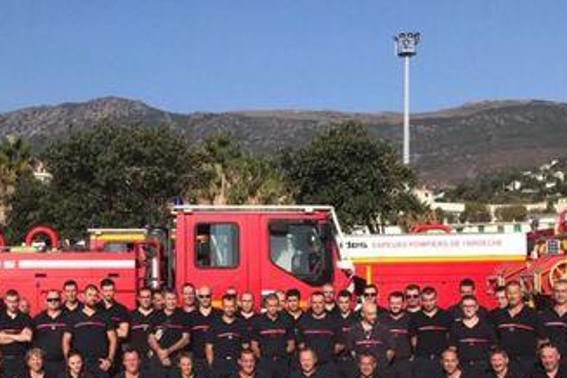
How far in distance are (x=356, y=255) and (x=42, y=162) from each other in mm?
27192

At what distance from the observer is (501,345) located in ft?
34.5

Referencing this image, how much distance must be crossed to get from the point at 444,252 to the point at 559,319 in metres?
4.41

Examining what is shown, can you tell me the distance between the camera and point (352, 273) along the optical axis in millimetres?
12933

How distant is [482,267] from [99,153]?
24.7 m

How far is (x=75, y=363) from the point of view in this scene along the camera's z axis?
991 centimetres

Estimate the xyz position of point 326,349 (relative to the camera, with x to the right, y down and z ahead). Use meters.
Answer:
(0.46, 1.72, 10.68)

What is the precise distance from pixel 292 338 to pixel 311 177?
2645 cm

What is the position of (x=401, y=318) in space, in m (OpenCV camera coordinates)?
(1.28, 1.42, 10.99)

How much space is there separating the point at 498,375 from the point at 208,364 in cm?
297

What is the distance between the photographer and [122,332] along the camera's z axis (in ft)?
35.5

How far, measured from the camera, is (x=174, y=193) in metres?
38.2

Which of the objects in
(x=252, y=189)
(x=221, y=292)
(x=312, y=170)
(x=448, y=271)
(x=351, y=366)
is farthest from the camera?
(x=252, y=189)

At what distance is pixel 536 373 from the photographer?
9928mm

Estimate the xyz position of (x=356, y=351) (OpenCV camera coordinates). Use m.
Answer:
(0.76, 1.70, 10.45)

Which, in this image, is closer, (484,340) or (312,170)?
(484,340)

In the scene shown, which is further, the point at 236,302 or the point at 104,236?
the point at 104,236

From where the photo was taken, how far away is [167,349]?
10905 mm

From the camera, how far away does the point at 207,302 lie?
432 inches

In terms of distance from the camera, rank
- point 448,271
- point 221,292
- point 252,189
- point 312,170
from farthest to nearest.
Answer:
point 252,189 > point 312,170 > point 448,271 > point 221,292

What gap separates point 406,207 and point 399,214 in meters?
0.70

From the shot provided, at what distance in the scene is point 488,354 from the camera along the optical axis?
406 inches

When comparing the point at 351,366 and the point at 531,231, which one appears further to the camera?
the point at 531,231
